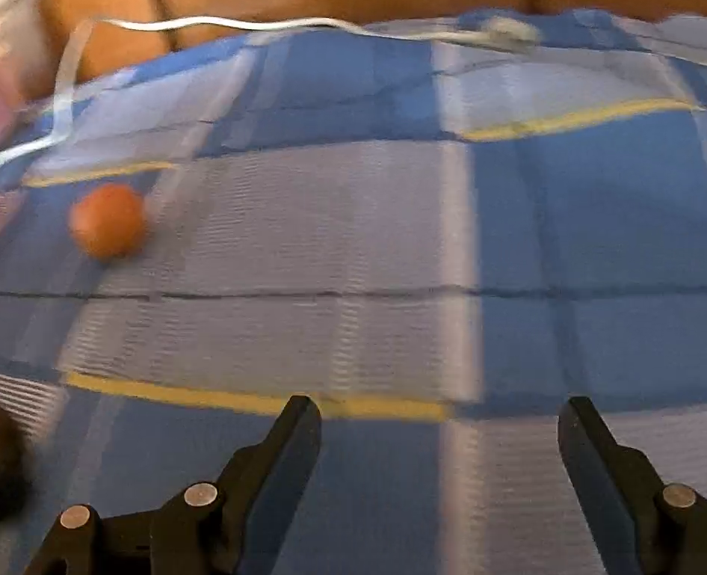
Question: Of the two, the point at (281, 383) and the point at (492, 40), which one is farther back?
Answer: the point at (492, 40)

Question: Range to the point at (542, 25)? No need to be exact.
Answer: 328 mm

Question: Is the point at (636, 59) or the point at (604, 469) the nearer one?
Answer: the point at (604, 469)

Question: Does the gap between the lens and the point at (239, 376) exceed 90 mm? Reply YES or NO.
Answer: YES

